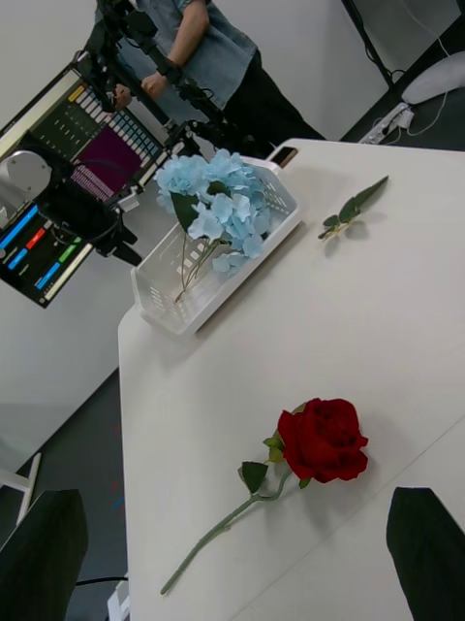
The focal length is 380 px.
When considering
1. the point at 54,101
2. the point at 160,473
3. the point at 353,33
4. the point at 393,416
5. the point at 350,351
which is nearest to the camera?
the point at 393,416

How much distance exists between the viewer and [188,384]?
669 millimetres

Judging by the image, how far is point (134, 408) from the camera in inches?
29.94

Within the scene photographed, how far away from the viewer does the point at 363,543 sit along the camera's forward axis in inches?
12.77

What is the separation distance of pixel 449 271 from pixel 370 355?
12.9cm

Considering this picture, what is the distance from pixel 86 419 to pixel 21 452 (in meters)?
0.71

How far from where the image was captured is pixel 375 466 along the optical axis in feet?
1.17

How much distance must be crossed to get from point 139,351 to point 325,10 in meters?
2.21

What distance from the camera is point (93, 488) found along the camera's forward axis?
7.173 feet

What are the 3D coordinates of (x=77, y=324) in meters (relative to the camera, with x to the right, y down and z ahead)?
(-1.026, 0.087, 2.591)

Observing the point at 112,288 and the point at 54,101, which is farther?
the point at 112,288

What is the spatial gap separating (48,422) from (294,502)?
3001 millimetres

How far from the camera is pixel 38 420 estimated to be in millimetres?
2894

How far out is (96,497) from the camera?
210.7cm

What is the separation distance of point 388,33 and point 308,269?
2318mm

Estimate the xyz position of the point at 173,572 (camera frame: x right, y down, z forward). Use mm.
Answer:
(-64, 313, 452)

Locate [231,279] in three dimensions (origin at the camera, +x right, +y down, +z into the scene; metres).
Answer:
(0.006, -0.058, 0.696)

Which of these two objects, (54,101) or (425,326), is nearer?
(425,326)

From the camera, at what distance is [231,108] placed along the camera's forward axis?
56.23 inches

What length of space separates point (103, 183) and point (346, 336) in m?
1.83

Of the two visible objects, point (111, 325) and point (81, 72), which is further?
point (111, 325)

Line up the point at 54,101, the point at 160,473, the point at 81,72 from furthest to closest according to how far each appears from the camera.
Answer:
1. the point at 54,101
2. the point at 81,72
3. the point at 160,473

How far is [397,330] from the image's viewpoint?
1.402 feet
